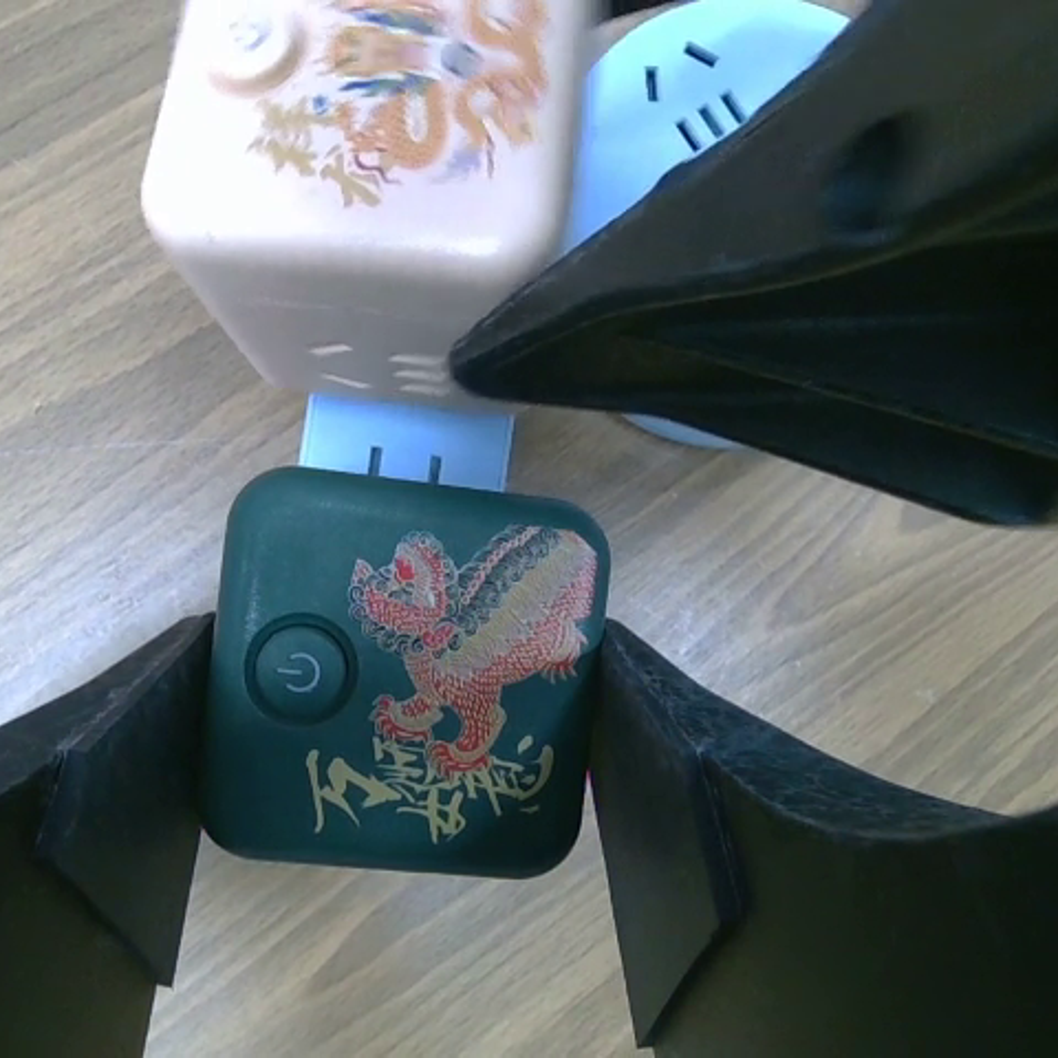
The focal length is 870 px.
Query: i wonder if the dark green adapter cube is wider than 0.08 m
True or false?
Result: false
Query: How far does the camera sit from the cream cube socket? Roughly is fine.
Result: 0.11 m
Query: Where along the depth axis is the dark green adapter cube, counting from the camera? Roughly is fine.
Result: 0.12 m
